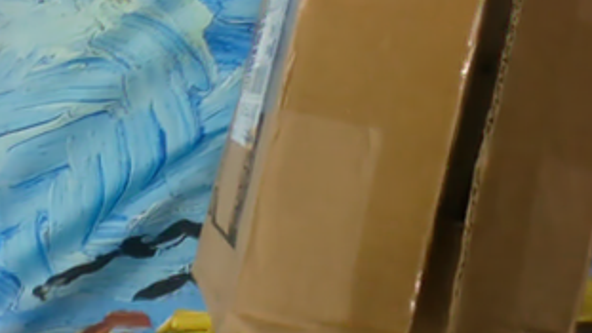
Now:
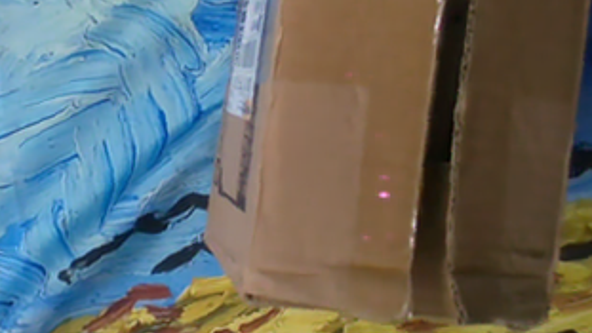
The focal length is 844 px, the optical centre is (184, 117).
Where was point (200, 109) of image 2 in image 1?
[203, 132]
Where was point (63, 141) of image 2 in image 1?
[55, 150]
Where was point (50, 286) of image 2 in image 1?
[23, 301]
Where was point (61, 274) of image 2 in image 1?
[36, 290]
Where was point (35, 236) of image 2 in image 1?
[14, 246]
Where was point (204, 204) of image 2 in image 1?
[196, 233]
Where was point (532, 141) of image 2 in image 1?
[556, 210]
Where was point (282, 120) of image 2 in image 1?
[284, 156]
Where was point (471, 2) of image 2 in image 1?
[504, 50]
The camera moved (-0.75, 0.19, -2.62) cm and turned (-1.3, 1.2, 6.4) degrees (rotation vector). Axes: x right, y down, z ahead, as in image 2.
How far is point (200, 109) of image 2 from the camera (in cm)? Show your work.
Same point in image 1: (203, 132)
Lens distortion: small
With the camera's turn undone = (203, 132) rotated by (1.3, -1.2, -6.4) degrees = (186, 112)
Disparity in x = 186 - 200 = -14 px
Pixels from centre = 186 - 184 = 2 px
Depth = (focal length * move right - pixels from centre * move ahead) / disparity = (844 * (-0.75) - 2 * (-2.62)) / (-14) = (-633 - (-5.24)) / (-14) = -627.76 / (-14) = 44.8 cm
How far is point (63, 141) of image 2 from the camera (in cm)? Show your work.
Same point in image 1: (55, 150)
Lens distortion: small
With the camera's turn undone = (55, 150) rotated by (1.3, -1.2, -6.4) degrees = (40, 146)
Disparity in x = 40 - 63 = -23 px
Pixels from centre = 40 - 184 = -144 px
Depth = (focal length * move right - pixels from centre * move ahead) / disparity = (844 * (-0.75) - (-144) * (-2.62)) / (-23) = (-633 - 377.28) / (-23) = -1010.28 / (-23) = 43.9 cm
